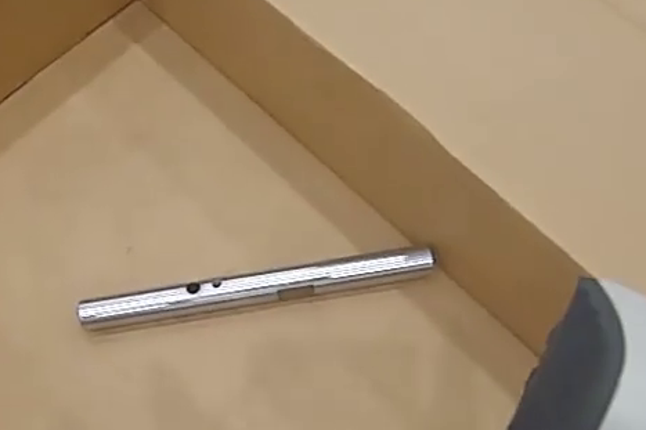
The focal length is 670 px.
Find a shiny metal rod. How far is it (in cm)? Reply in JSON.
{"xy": [216, 293], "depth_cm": 28.0}
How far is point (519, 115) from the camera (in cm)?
25.5
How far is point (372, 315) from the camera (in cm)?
28.1
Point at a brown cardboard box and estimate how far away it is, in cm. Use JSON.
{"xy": [339, 25], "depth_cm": 26.0}
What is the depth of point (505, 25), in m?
0.29
